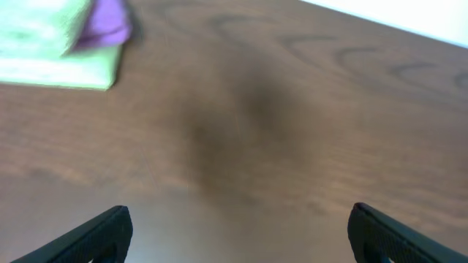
### How far should the end effector advance along its axis to be level with the purple cloth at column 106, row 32?
1. 0.203 metres
2. 0.079 metres
3. 0.127 metres
1

### For alignment with the purple cloth, is a left correction of the hand required?
1. Yes
2. No
1

